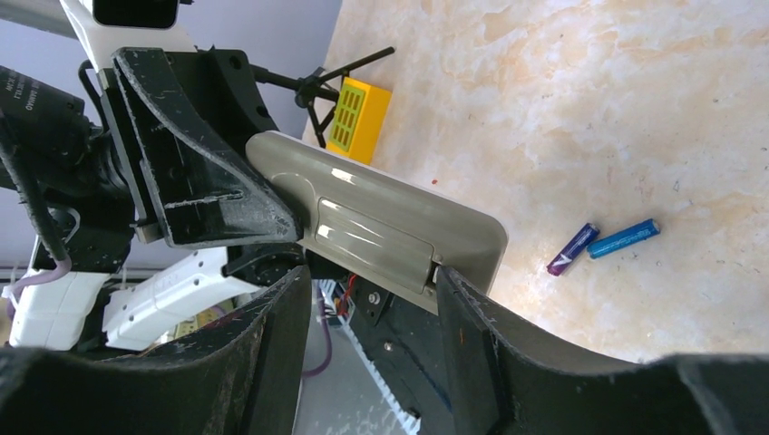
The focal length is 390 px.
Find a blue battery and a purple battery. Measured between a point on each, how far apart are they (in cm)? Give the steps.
Blue battery: pixel (645, 230), depth ≈ 23.0 cm
Purple battery: pixel (588, 233), depth ≈ 25.8 cm
Difference across the image ≈ 1.9 cm
Depth difference = 25.8 - 23.0 = 2.8 cm
Distance = sqrt(difference across the image^2 + depth difference^2) = sqrt(1.9^2 + 2.8^2) = 3.4 cm
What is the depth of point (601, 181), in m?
0.260
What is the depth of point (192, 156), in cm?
19.7
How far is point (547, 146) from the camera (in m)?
0.295
